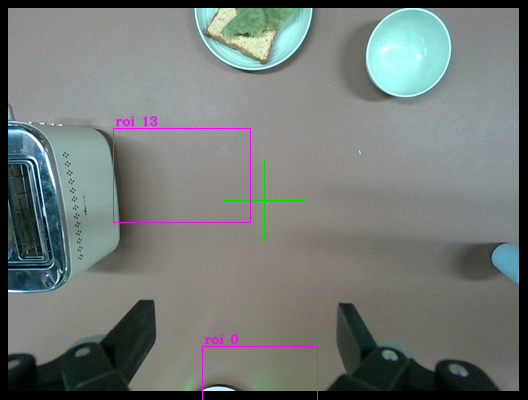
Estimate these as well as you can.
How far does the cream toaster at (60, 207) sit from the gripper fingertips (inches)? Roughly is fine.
16 inches
